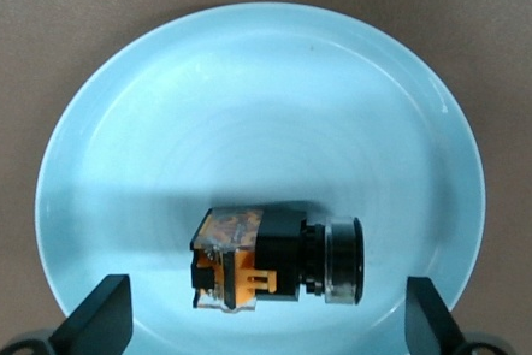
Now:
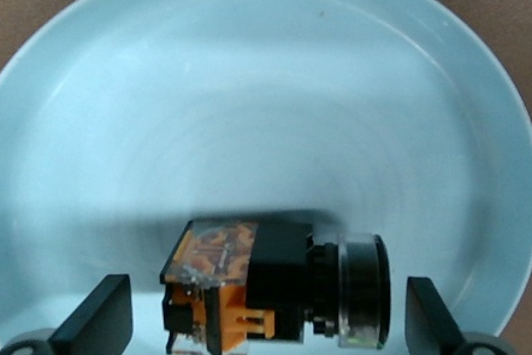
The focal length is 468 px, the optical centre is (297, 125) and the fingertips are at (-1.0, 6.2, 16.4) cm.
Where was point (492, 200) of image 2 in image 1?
[446, 193]
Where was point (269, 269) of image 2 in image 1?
[272, 241]
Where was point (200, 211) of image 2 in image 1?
[218, 200]
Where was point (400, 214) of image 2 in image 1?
[375, 204]
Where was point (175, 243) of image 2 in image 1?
[199, 223]
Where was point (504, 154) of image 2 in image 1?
[453, 157]
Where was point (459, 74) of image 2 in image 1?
[417, 94]
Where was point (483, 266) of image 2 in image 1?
[442, 246]
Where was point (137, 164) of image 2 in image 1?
[171, 162]
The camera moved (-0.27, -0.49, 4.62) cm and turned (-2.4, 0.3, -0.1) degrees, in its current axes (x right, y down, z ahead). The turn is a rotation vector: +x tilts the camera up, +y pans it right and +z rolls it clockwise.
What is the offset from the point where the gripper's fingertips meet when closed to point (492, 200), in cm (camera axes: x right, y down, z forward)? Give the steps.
Same point in image 1: (446, 193)
Lens distortion: small
Corrected for the turn = (446, 193) rotated by (2.4, -0.3, 0.1) degrees = (442, 173)
Shift in x = 442 - 492 = -50 px
Pixels from centre = 442 - 297 = 145 px
Depth = (focal length * move right - pixels from centre * move ahead) / shift = (468 * (-0.27) - 145 * 4.62) / (-50) = (-126.36 - 669.9) / (-50) = -796.26 / (-50) = 15.9 cm
Right of the camera = (x - centre x) * depth / focal length = (492 - 297) * 15.9 / 468 = 6.6 cm
Down from the camera = (y - centre y) * depth / focal length = (200 - 125) * 15.9 / 468 = 2.5 cm
From the fingertips = (right, down, depth) - fingertips = (6.6, 2.5, 15.9) - (-1.0, 6.2, 16.4) = (7.6, -3.7, -0.5) cm
Would closing now pinch that exact spot? no
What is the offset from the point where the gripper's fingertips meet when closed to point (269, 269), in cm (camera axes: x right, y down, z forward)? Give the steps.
Same point in image 1: (272, 241)
Lens distortion: small
Corrected for the turn = (272, 241) rotated by (2.4, -0.3, 0.1) degrees = (270, 220)
Shift in y = 220 - 269 = -49 px
Pixels from centre = 220 - 125 = 95 px
Depth = (focal length * move down - pixels from centre * move ahead) / shift = (468 * (-0.49) - 95 * 4.62) / (-49) = (-229.32 - 438.9) / (-49) = -668.22 / (-49) = 13.6 cm
Right of the camera = (x - centre x) * depth / focal length = (269 - 297) * 13.6 / 468 = -0.8 cm
Down from the camera = (y - centre y) * depth / focal length = (269 - 125) * 13.6 / 468 = 4.2 cm
From the fingertips = (right, down, depth) - fingertips = (-0.8, 4.2, 13.6) - (-1.0, 6.2, 16.4) = (0.2, -2.0, -2.8) cm
Would closing now pinch that exact spot? no
